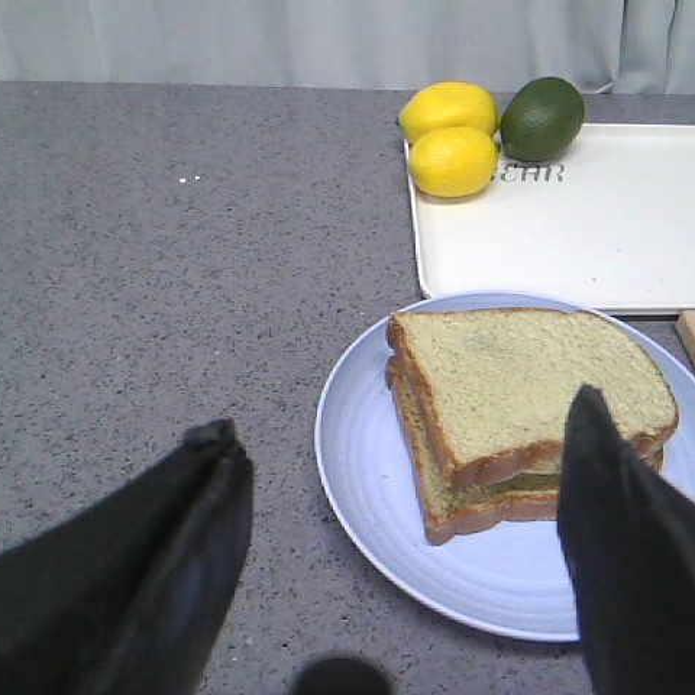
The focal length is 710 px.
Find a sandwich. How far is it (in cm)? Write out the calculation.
Position in the image: (485, 382)
Edge pixels: (402, 431), (661, 373)
Size in the image = sqrt((661 - 402)^2 + (431 - 373)^2) = 265 px
Actual size ≈ 14.5 cm
Distance from the camera = focal length * actual size / size in the image = 710 * 14.5 / 265 = 38.8 cm
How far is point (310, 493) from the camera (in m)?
0.381
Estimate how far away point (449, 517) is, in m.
0.348
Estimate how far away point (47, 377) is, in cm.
42.9
